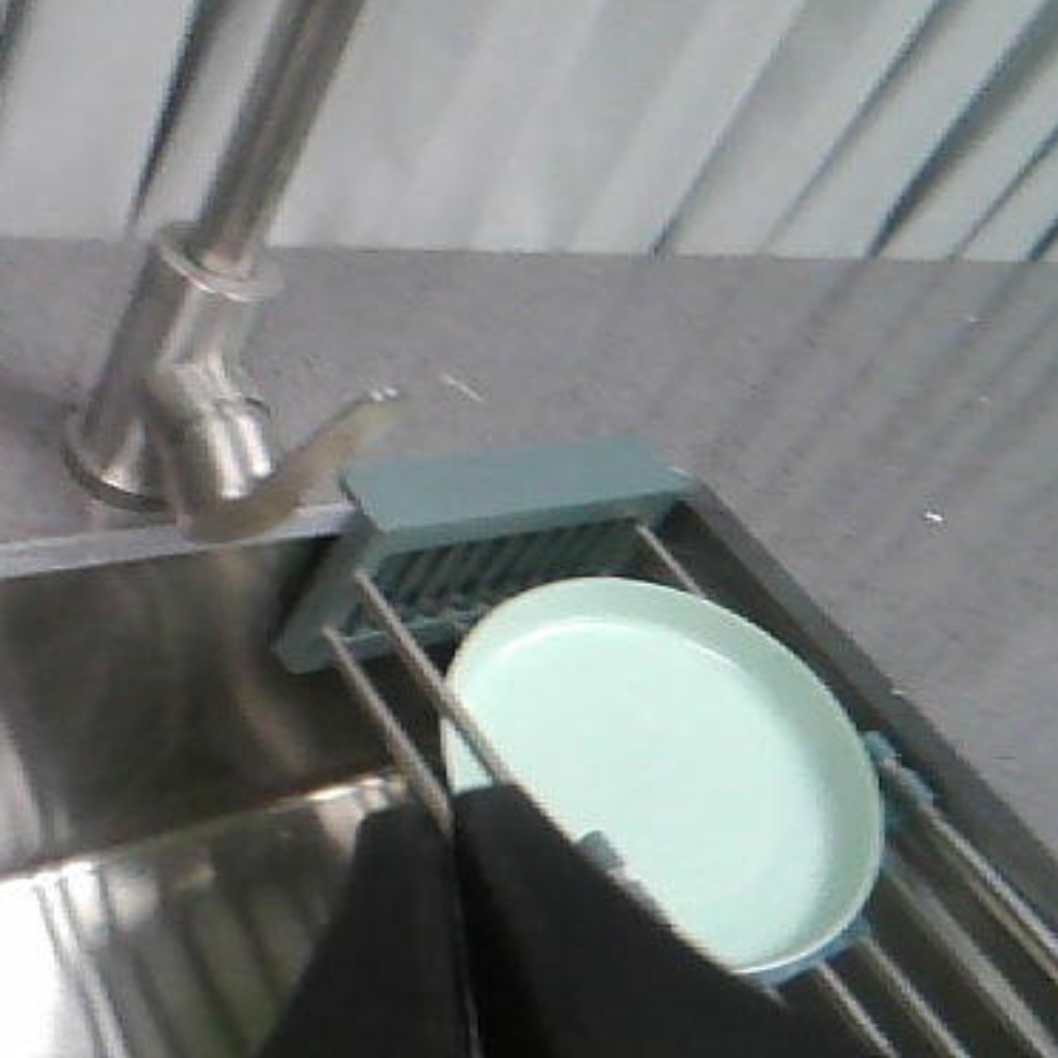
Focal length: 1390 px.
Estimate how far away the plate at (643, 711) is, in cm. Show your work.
True size ≈ 17.9 cm
Edge pixels: (515, 598), (861, 903)
Size in the image = √((861 − 515)² + (903 − 598)²) = 461 px
Distance from the camera = focal length × true size / size in the image = 1390 × 17.9 / 461 = 54.0 cm
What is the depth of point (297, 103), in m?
0.41
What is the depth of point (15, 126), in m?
0.53
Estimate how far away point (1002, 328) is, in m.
0.98
